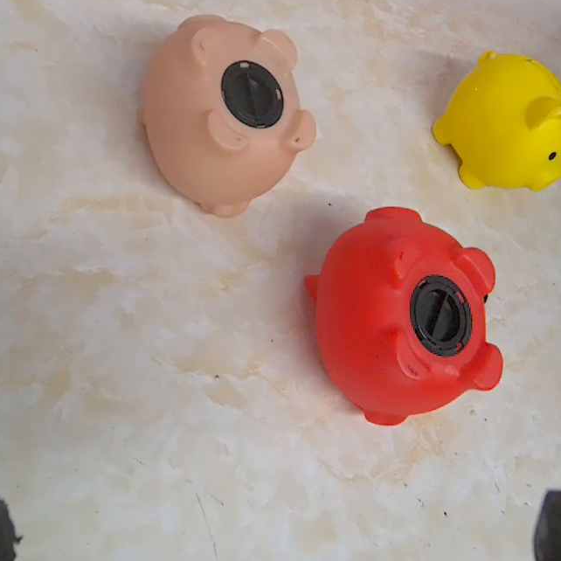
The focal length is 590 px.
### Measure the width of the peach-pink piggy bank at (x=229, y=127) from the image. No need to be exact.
The peach-pink piggy bank at (x=229, y=127): about 108mm.

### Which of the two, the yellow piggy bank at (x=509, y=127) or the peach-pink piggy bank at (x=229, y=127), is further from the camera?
The yellow piggy bank.

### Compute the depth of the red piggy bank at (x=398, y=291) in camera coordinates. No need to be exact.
I'd estimate 328mm.

